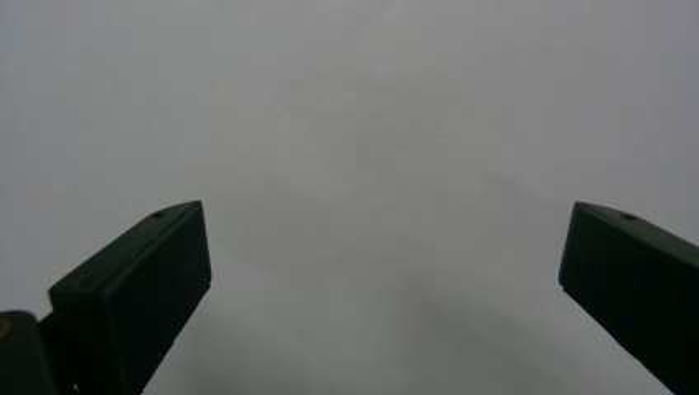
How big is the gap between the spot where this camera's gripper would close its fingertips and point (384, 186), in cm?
6.2

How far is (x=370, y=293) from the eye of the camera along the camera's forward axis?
0.511 ft

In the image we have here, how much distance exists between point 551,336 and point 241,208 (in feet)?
0.482

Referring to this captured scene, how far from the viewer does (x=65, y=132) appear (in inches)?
7.84

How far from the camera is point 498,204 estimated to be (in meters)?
0.166

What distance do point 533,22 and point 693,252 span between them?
0.581 feet

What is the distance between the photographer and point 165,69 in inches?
8.27

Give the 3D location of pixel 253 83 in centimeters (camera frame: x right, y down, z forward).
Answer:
(-5.4, -6.4, 20.0)

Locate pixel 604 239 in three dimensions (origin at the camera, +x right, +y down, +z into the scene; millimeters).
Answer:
(58, 10, 80)

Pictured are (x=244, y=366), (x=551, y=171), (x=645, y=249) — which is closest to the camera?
(x=645, y=249)

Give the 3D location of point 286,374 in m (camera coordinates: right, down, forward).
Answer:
(-0.026, 0.073, 0.146)

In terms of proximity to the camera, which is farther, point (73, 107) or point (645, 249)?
point (73, 107)

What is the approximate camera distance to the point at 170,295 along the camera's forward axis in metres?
0.073

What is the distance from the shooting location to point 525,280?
0.154 m

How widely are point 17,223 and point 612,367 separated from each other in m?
0.279

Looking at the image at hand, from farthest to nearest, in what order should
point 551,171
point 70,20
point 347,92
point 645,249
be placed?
point 70,20
point 347,92
point 551,171
point 645,249

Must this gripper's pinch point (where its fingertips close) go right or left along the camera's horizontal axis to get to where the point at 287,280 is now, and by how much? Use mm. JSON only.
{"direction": "left", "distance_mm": 36}

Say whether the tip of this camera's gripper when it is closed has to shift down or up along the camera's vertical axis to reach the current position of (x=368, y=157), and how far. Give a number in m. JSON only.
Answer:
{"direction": "up", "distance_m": 0.026}

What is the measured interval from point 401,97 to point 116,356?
16.6cm

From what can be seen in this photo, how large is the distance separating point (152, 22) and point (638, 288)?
27.4 centimetres

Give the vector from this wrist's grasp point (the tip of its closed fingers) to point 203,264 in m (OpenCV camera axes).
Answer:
(-0.044, 0.010, -0.025)

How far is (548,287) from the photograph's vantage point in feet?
0.499

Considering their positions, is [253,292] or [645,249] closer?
[645,249]

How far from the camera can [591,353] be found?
5.60 inches

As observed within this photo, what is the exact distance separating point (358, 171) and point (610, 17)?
0.548 ft

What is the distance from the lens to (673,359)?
0.067 meters

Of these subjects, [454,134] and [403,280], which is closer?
[403,280]
